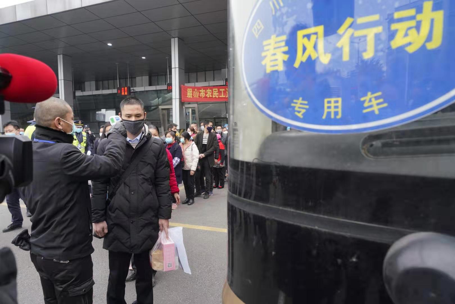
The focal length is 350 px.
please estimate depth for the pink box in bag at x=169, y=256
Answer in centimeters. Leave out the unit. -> 264.7
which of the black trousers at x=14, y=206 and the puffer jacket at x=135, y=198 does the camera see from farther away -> black trousers
